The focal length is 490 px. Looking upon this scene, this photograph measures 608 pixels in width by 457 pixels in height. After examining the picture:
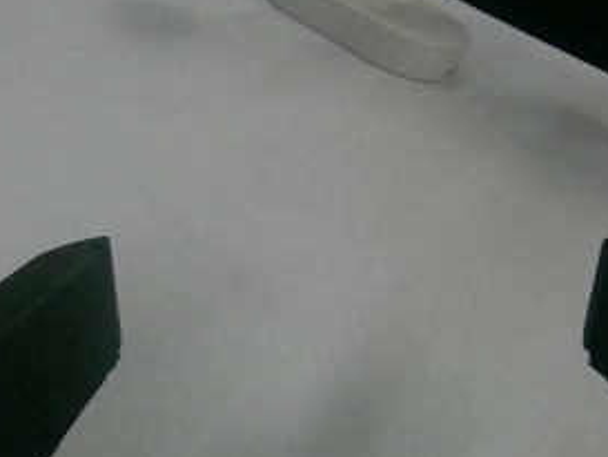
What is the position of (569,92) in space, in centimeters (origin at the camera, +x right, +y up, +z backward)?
(24.6, 12.6, -44.2)

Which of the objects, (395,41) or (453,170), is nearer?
(453,170)

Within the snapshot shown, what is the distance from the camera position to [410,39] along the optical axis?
33.9 centimetres

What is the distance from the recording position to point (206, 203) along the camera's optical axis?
209 millimetres

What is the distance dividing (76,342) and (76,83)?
208 mm

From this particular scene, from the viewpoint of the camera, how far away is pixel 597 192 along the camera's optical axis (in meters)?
0.320

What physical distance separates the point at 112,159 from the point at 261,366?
0.375ft

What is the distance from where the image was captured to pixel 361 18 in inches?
13.68

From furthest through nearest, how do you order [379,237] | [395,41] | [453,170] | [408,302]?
[395,41] → [453,170] → [379,237] → [408,302]

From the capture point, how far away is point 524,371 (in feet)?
0.638

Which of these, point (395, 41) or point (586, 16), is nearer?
point (395, 41)

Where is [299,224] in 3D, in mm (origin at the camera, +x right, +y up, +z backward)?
(-2, 2, -217)

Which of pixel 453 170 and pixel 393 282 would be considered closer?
pixel 393 282

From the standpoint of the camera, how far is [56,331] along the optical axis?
0.068m

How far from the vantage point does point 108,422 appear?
0.138 metres

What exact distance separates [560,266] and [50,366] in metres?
0.250

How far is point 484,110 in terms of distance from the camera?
1.179ft

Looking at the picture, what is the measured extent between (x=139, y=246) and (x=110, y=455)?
0.250 feet

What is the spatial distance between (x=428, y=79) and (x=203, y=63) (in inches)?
6.71

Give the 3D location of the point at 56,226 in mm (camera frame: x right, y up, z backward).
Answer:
(-91, 1, -179)

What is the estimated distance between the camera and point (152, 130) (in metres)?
0.233

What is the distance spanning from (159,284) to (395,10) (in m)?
0.294

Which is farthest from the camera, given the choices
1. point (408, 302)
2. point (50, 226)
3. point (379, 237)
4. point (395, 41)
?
point (395, 41)
